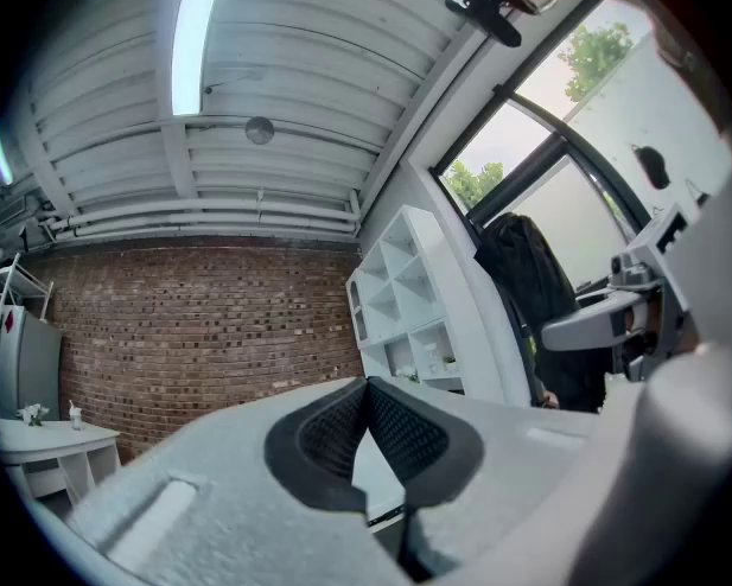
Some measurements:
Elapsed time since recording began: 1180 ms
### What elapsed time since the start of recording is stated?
1180 ms

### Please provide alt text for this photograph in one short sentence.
A wide-angle view past a gripper shows a room with a brick wall, white shelving and a large window.

### Any idea how far the point at 344,170 is from the point at 449,383 (feet)? A rough figure will do.
A string stretched from the point at 344,170 to the point at 449,383 would measure 7 feet.

### Estimate the distance from the camera to the point at 368,193. Answer in feet. A rough figure will do.
The point at 368,193 appears at a camera distance of 6 feet.

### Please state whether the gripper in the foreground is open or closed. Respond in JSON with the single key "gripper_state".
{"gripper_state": "closed"}

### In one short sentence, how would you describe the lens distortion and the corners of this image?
The image has strong fisheye distortion, and its corners are darkened.

